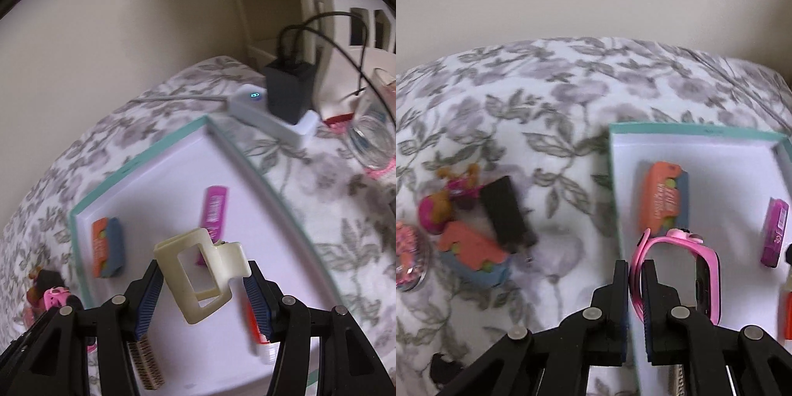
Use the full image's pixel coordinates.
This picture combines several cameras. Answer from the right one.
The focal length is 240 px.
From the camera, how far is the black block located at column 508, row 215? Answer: Estimated at 17.2 cm.
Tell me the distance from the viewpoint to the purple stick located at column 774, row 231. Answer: Close to 18.7 cm.
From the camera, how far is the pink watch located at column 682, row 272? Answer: Looks like 18.6 cm.
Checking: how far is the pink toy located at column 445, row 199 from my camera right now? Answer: It's roughly 18.7 cm from the lens.
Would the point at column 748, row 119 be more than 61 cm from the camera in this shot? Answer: No
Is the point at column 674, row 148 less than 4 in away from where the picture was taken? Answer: No
